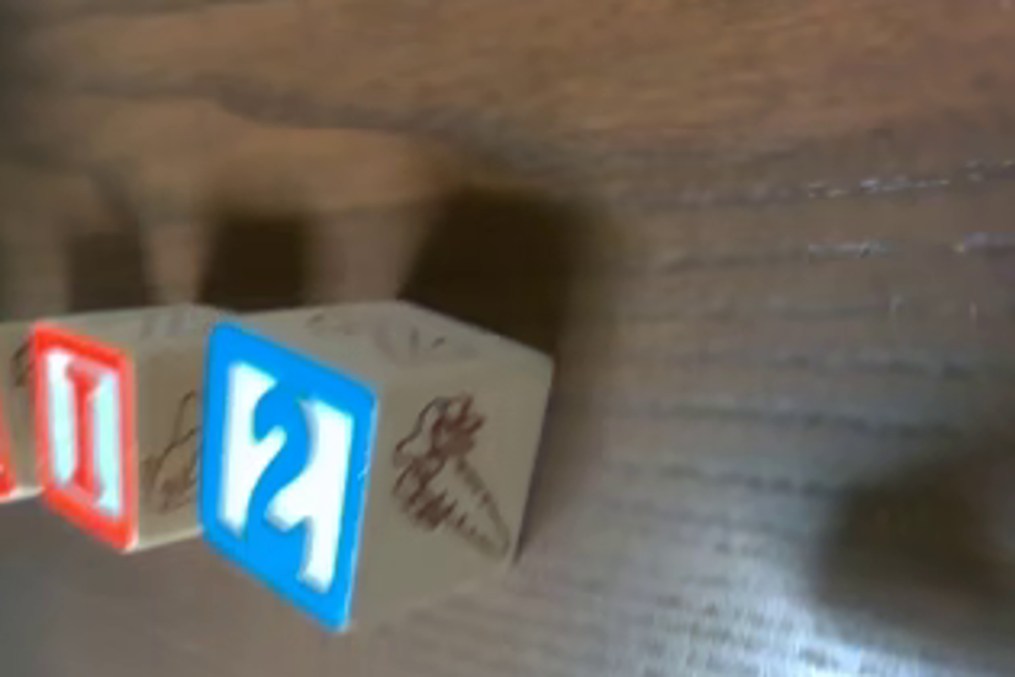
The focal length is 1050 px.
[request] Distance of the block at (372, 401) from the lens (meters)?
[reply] 0.107
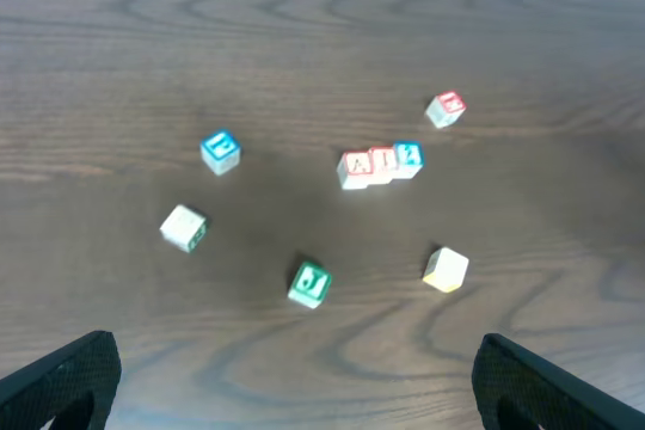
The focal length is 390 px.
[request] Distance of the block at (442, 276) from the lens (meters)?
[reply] 0.386
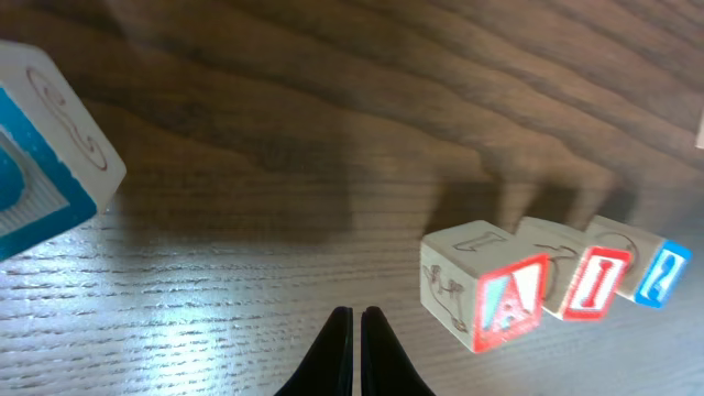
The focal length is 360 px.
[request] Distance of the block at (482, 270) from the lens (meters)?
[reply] 0.108
